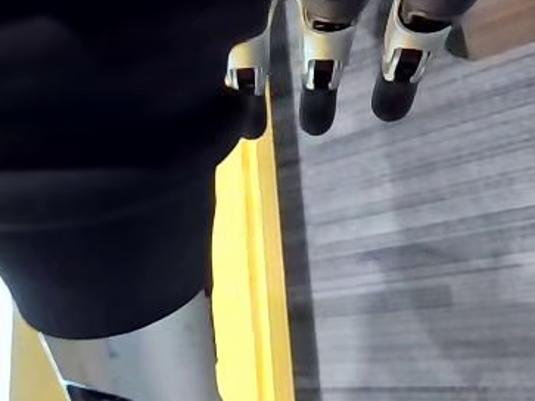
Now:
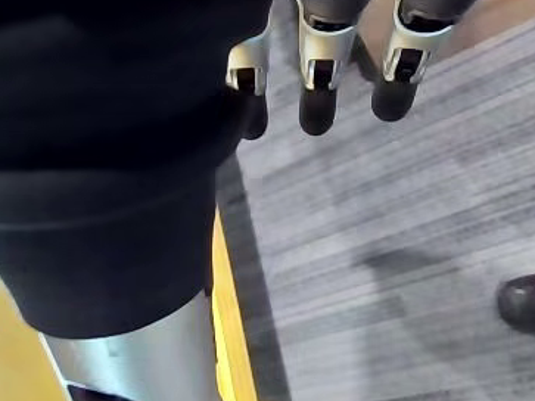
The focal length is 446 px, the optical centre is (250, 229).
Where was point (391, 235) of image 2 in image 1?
[449, 221]
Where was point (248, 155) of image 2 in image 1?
hidden
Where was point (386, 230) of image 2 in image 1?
[445, 216]
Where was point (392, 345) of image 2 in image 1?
[433, 334]
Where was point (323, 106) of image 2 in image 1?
on the gripper
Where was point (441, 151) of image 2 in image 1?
[519, 139]
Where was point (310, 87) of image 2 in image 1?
on the gripper
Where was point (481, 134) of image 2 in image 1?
out of view
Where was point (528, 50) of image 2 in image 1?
out of view
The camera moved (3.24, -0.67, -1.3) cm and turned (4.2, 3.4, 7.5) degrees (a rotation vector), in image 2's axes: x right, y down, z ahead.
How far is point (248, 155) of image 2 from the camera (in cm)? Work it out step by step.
In image 1: hidden, so can't triangulate
Depth: about 76.0 cm
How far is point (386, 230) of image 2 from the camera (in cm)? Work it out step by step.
In image 1: (445, 216)
Lens distortion: small
With the camera's turn undone = (445, 216) rotated by (-4.2, -3.4, -7.5) degrees = (413, 226)
Disparity in x = 413 - 386 = 27 px
Pixels from centre = 413 - 250 = 163 px
Depth = (focal length * move right - pixels from centre * move ahead) / disparity = (446 * 3.24 - 163 * (-1.3)) / 27 = (1445.04 - (-211.9)) / 27 = 1656.94 / 27 = 61.4 cm
